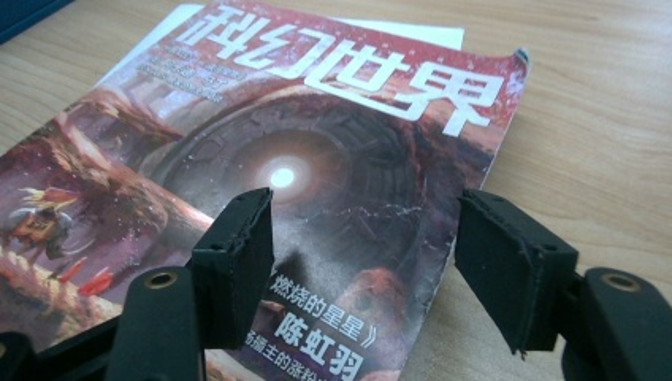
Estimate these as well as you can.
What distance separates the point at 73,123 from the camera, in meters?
0.156

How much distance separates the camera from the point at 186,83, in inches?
6.6

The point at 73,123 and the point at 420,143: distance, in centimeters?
15.5

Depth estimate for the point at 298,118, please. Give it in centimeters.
14.6

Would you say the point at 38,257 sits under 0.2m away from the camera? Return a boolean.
true

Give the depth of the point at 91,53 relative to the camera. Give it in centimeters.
23.6

